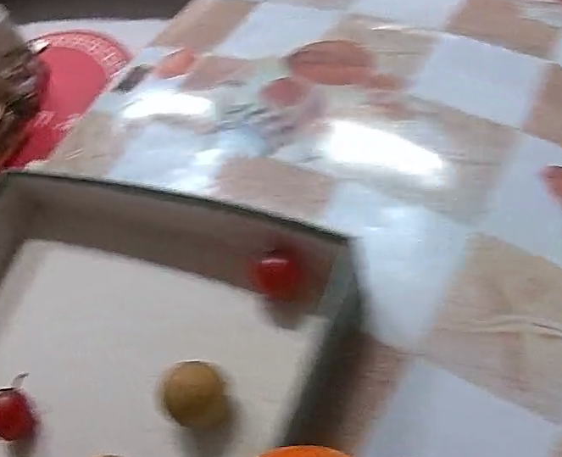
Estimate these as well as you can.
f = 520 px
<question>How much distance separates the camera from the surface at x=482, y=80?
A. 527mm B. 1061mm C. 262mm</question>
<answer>C</answer>
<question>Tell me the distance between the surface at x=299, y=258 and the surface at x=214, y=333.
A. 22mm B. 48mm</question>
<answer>B</answer>
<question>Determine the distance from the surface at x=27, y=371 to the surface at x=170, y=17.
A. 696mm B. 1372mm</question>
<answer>B</answer>
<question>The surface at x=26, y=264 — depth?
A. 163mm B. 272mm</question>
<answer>B</answer>
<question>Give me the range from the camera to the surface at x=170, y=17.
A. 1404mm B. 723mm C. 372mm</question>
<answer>A</answer>
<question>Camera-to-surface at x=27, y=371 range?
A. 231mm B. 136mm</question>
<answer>A</answer>
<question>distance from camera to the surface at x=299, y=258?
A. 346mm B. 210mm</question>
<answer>B</answer>
